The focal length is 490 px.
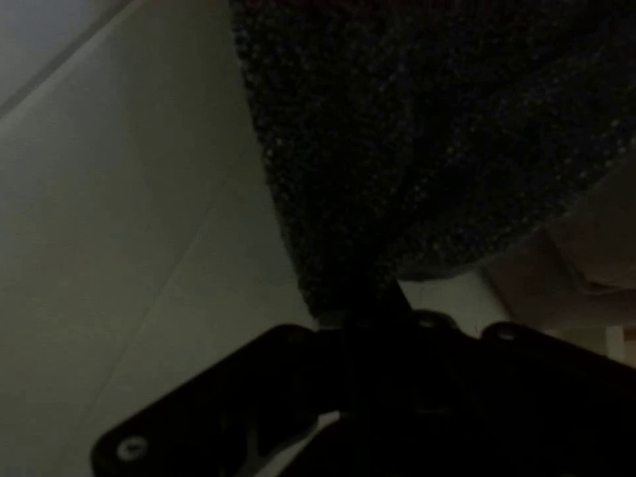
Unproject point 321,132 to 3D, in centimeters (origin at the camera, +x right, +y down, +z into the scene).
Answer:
(0.1, -2.8, 13.0)

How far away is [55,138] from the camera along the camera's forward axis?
0.177 meters

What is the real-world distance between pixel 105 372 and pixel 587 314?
0.364 m

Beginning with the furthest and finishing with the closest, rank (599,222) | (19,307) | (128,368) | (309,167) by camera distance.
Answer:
1. (599,222)
2. (128,368)
3. (19,307)
4. (309,167)

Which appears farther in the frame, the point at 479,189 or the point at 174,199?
the point at 174,199

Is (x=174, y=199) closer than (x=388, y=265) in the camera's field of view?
No

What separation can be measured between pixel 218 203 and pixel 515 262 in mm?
249

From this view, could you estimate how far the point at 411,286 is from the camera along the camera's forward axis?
1.103 feet

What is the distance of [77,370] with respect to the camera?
16.8cm

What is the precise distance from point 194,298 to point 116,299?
0.035 m

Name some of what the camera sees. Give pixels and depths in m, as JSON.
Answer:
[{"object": "cloth", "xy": [373, 146], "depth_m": 0.131}]

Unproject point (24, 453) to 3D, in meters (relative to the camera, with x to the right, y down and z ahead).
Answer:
(-0.096, 0.070, 0.152)

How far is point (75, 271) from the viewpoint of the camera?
0.173m

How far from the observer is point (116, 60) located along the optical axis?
0.203 metres

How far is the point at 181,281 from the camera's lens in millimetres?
205

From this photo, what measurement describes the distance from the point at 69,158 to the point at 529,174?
158 millimetres

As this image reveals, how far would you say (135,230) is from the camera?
0.636ft

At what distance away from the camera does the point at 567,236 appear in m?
0.336
